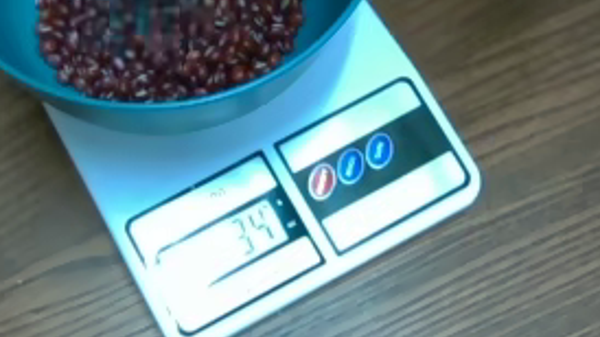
The range from the camera to the display seen at <235, 235> is 300 mm.
From the lens, the surface at <82, 160> is about 302 mm away.
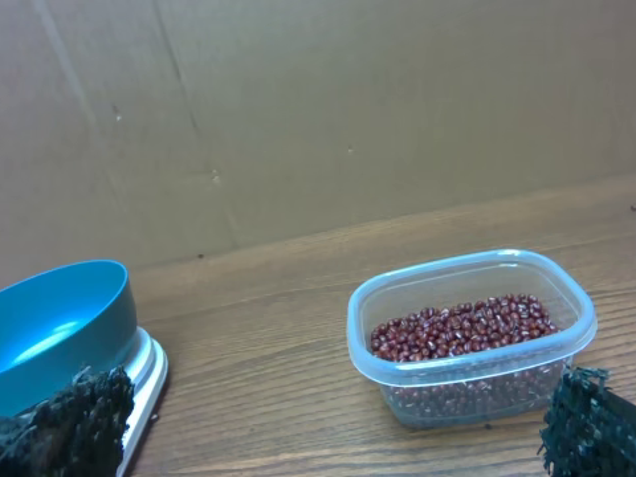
The range from the camera to the empty blue bowl seen at <23, 337> is 424 mm.
From the lens, the surface at <635, 280> is about 374 mm away.
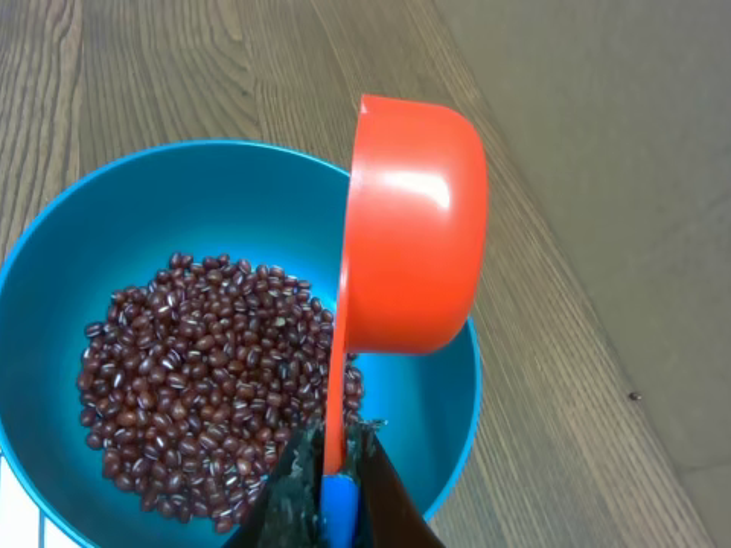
The range from the camera to the surface at <217, 114> is 358 mm.
From the lens, the beans seen at <207, 379> is about 204 mm away.
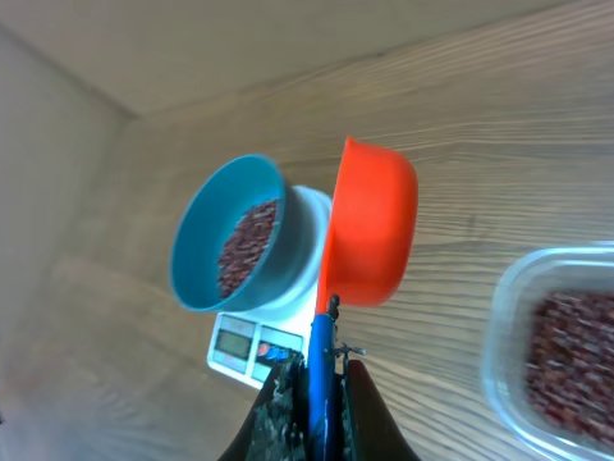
The range from the camera to the tub seen at <503, 334> is 243 mm.
From the lens, the surface at <65, 177> is about 1026 mm away.
